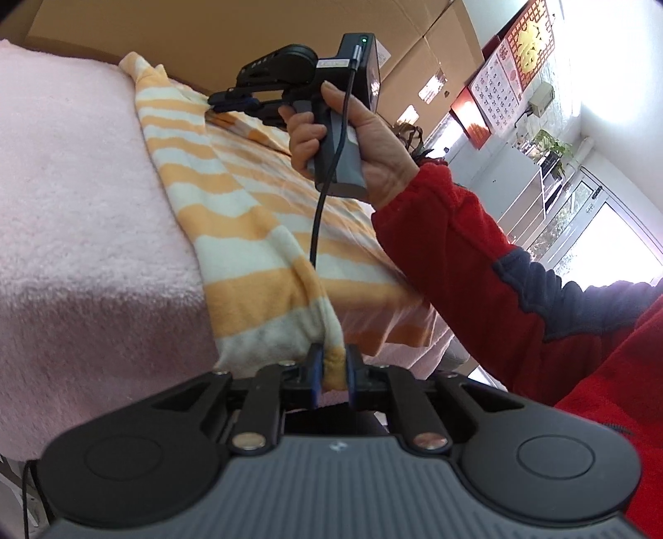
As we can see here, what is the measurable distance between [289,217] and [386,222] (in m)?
0.090

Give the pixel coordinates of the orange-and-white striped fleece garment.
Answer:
(232, 232)

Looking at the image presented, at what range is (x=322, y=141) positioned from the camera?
0.251 meters

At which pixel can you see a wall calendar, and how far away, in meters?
[499, 98], 0.854 meters

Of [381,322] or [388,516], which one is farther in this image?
[381,322]

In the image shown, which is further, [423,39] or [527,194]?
[527,194]

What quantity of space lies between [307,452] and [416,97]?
811mm

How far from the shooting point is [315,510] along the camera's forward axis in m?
0.041

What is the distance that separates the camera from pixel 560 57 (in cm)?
85.0

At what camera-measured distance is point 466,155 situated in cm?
106.5

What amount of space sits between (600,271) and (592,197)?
0.561 meters

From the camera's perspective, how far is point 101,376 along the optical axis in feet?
0.339

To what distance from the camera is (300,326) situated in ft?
0.473

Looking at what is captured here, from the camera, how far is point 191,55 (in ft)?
1.150

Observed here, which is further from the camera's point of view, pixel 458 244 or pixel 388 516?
pixel 458 244

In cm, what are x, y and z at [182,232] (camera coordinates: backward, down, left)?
(-14.6, -2.3, 8.4)

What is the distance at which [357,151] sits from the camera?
250 mm

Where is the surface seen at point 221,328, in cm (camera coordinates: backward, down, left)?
(-12.3, 2.2, 5.1)

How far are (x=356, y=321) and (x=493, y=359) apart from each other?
14.7 cm
